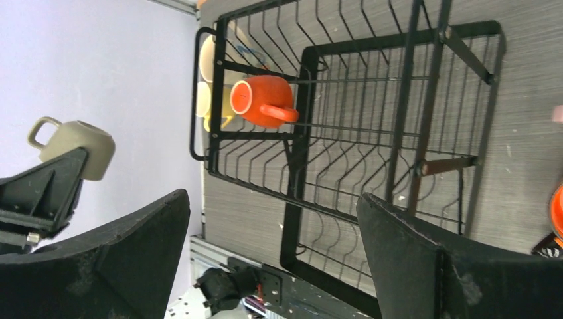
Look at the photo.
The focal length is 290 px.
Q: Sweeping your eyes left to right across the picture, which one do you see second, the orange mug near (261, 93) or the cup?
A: The orange mug.
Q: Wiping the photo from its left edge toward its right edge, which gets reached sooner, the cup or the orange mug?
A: The cup.
